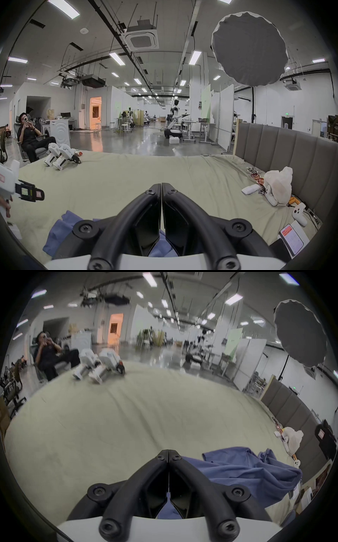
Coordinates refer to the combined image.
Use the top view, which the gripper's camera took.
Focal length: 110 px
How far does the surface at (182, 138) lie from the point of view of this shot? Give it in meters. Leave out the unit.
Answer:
3.983
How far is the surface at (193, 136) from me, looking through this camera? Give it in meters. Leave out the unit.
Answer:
4.485
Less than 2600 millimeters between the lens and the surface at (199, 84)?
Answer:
Nope
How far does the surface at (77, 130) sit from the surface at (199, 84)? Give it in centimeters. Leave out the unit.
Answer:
794.5
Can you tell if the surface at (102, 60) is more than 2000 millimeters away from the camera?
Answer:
Yep
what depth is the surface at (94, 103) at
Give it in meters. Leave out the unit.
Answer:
6.026
